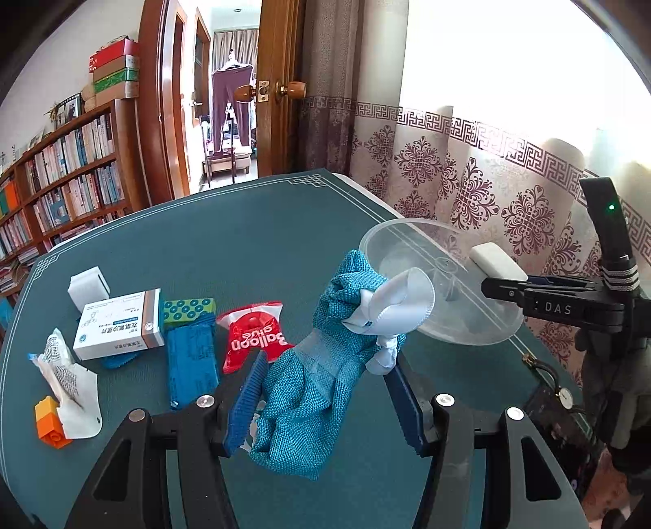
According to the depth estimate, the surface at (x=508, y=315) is 23.4 centimeters from the camera.
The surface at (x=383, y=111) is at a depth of 62.9 centimeters.
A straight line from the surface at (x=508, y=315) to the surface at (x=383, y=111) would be 70.0 centimeters long.
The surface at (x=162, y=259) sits 30.0 centimeters from the camera.
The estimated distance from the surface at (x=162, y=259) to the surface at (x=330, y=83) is 79.5 centimeters.
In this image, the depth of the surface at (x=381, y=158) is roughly 73.6 centimeters.
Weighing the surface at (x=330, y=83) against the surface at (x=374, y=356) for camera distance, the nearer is the surface at (x=374, y=356).
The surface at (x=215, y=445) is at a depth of 5.8 centimeters.
